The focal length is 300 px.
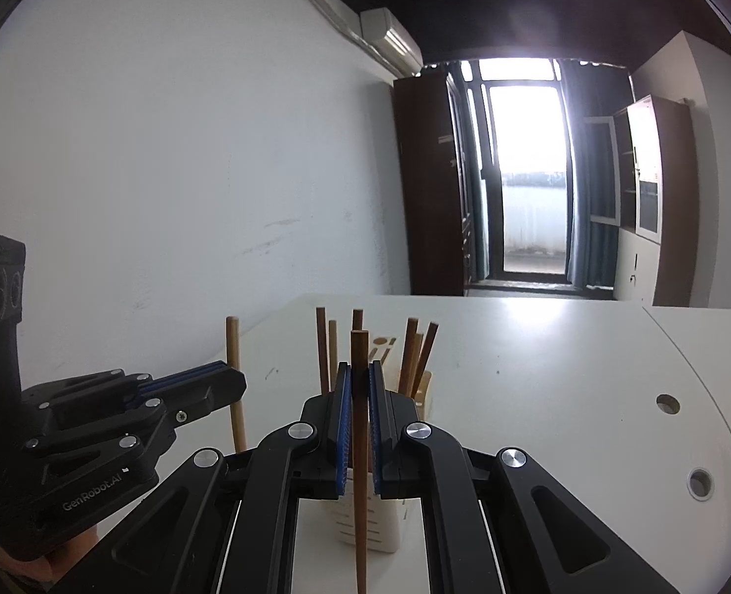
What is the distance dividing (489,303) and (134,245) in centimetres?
85.2

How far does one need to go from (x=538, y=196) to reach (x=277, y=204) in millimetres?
2505

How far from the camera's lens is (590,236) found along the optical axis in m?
2.087

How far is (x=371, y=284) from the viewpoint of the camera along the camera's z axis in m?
1.619

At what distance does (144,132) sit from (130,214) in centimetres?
20.1

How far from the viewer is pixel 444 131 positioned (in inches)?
67.98

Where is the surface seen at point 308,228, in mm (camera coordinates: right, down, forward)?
(-212, -254, 1105)

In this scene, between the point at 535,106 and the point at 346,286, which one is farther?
the point at 535,106

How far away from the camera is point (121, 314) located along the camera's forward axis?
493 mm

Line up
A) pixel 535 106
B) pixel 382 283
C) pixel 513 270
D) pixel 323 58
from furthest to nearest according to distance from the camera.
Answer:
pixel 513 270
pixel 535 106
pixel 382 283
pixel 323 58

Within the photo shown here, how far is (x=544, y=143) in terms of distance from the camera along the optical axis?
2.188m

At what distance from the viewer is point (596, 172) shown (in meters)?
1.869

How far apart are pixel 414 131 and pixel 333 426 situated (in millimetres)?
2111

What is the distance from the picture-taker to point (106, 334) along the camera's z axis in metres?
0.458

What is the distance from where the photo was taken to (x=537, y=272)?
266.6 centimetres

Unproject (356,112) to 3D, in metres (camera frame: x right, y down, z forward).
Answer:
(-0.047, -0.969, 1.387)

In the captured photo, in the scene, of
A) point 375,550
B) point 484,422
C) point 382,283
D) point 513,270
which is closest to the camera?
point 375,550

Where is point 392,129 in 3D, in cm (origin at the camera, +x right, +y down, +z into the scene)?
(18.2, -113.3, 182.7)

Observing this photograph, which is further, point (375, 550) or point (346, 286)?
point (346, 286)

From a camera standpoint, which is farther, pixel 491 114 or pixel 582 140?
pixel 491 114

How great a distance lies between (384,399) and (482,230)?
283.9cm

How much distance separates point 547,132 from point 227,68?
268.7cm

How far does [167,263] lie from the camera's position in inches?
23.64
